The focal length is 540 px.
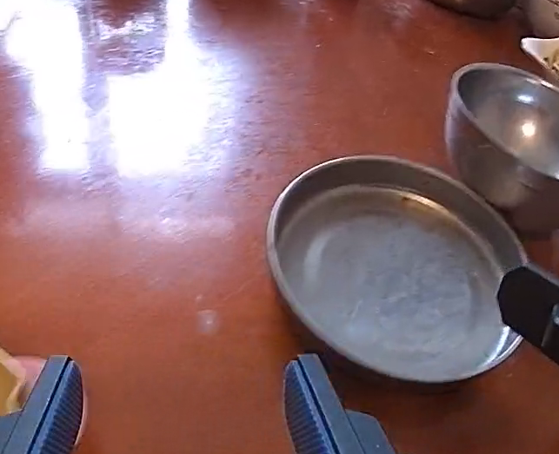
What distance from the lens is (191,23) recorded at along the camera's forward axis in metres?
0.442

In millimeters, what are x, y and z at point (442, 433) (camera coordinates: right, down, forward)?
(74, 88, 214)

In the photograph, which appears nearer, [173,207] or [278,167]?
[173,207]

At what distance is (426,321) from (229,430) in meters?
0.110

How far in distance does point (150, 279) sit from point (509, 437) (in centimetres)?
18.5

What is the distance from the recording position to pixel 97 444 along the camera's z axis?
187mm

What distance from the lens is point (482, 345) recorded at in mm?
245

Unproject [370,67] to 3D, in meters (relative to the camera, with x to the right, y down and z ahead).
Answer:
(0.079, -0.131, 0.427)

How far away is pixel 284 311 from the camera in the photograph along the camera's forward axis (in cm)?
24.4

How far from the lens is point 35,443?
8.1cm

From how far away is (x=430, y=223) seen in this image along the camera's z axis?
298 millimetres

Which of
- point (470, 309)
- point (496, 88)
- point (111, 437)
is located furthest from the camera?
point (496, 88)

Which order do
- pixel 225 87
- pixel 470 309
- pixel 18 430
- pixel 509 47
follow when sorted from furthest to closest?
pixel 509 47, pixel 225 87, pixel 470 309, pixel 18 430

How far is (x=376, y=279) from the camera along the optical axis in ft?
0.873

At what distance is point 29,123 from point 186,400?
0.218 metres

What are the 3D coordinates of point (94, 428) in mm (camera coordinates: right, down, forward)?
(-71, 80, 191)

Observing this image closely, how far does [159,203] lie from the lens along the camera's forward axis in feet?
0.927

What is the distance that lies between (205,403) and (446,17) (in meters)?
0.506

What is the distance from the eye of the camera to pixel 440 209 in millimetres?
302

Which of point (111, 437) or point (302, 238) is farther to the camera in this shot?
point (302, 238)

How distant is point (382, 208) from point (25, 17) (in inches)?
14.43

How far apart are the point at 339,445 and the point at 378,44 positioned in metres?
0.433

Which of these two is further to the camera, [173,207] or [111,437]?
[173,207]
